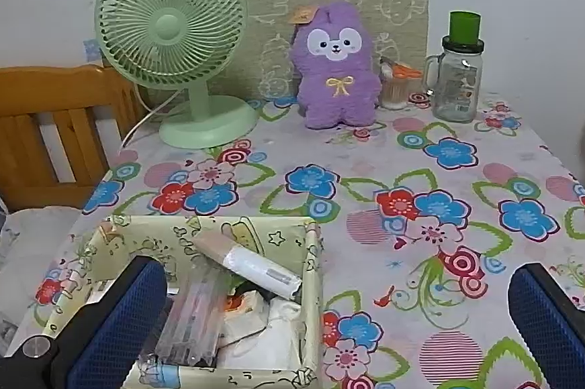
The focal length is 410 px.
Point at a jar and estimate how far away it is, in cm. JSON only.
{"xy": [459, 76], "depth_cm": 67.1}
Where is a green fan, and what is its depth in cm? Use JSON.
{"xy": [173, 29], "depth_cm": 50.2}
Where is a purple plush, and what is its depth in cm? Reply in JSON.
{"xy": [334, 70], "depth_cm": 66.9}
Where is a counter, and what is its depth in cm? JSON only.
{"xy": [465, 184], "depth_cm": 54.7}
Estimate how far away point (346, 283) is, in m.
0.401
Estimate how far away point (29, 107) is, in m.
0.727
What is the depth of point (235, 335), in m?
0.287
